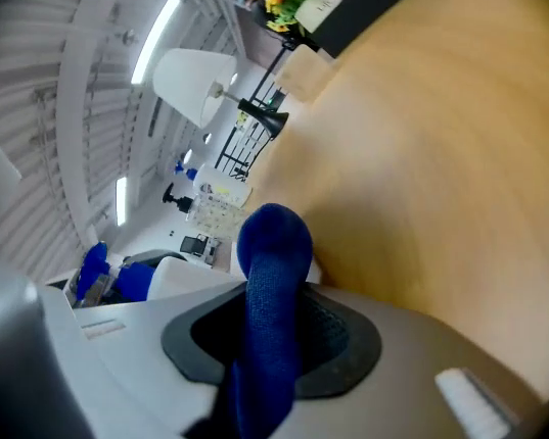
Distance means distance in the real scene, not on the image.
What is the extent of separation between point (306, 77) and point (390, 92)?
271mm

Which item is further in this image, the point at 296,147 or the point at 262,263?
the point at 296,147

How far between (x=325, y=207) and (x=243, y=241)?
0.273ft

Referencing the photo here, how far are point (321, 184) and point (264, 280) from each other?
0.117 meters

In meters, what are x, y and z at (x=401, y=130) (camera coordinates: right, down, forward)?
(0.099, -0.067, 0.088)

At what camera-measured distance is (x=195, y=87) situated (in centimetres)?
24.9

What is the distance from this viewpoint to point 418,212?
6.9 cm

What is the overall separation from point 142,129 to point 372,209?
4040 mm

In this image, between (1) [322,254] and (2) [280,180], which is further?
(2) [280,180]

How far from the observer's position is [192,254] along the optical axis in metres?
3.811

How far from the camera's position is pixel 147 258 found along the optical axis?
125 mm

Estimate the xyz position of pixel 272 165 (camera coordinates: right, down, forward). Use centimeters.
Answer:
(-0.5, -11.9, 33.0)

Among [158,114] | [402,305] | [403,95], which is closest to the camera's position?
[402,305]

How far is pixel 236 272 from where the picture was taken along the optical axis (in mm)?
284

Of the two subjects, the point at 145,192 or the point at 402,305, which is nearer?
the point at 402,305

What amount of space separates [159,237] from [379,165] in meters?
4.785

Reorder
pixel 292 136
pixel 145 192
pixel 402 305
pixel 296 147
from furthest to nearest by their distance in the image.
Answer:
pixel 145 192, pixel 292 136, pixel 296 147, pixel 402 305

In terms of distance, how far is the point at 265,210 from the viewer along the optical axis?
98mm

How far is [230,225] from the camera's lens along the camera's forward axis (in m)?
0.285

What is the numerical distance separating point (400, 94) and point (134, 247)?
4894 mm

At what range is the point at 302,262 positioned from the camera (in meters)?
0.097

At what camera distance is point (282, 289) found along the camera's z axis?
0.271 feet

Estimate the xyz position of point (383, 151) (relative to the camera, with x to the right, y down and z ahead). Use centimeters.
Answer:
(8.6, -5.2, 10.0)
